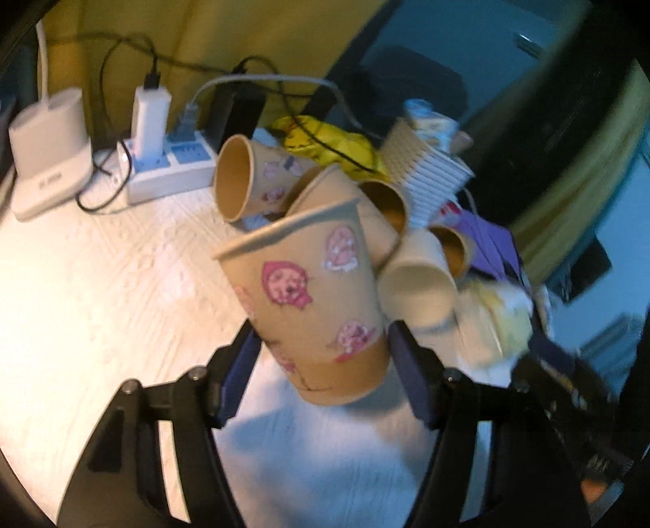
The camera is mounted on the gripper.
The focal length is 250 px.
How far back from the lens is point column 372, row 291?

10.1 centimetres

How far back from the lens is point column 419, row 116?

25.9 centimetres

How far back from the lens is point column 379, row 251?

20.1 centimetres

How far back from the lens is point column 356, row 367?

9.5 centimetres

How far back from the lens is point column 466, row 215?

37.5 centimetres

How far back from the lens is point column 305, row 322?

8.8 centimetres

